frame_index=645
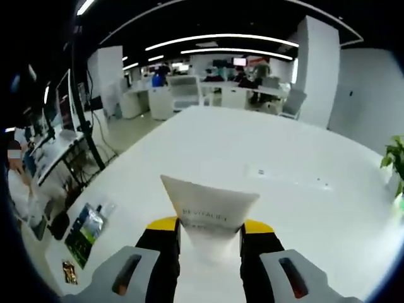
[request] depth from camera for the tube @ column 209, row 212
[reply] 0.3 ft
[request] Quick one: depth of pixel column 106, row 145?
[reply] 4.7 ft
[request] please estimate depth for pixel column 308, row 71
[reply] 4.7 ft
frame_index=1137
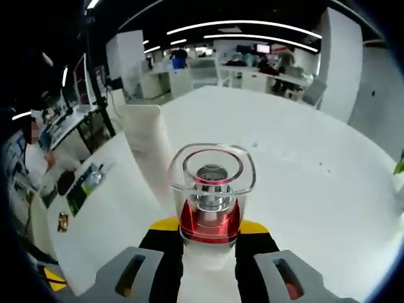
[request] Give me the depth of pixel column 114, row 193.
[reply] 0.8 ft
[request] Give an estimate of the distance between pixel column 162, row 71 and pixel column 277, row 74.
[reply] 7.4 ft
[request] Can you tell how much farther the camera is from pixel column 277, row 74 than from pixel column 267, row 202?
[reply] 4.6 ft
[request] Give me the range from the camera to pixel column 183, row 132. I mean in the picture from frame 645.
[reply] 1.8 ft
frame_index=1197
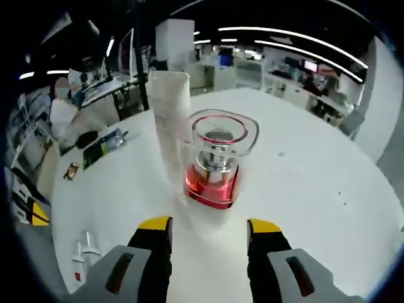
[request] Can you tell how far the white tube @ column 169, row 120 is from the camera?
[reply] 0.4 ft
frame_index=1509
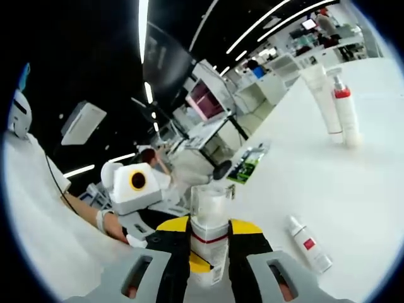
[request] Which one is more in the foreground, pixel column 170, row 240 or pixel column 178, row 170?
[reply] Pixel column 170, row 240
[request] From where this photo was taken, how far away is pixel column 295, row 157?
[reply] 1.0 ft
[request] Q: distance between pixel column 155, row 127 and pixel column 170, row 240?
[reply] 15.0 ft
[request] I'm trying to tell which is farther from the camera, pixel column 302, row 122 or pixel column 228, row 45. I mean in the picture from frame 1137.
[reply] Pixel column 228, row 45
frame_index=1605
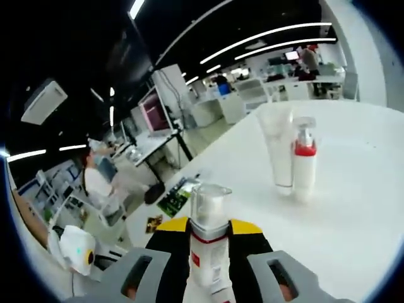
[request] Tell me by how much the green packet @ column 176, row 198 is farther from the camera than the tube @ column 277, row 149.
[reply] 0.6 ft
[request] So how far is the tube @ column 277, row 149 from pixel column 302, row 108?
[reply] 2.1 ft
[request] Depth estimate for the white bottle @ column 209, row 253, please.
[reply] 0.3 ft
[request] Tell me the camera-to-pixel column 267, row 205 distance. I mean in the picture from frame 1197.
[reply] 0.7 ft
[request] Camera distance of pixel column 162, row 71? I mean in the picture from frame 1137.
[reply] 7.5 ft
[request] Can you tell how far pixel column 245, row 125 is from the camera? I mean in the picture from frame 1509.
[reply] 9.8 ft
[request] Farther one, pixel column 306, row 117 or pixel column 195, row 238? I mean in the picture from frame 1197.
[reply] Pixel column 306, row 117
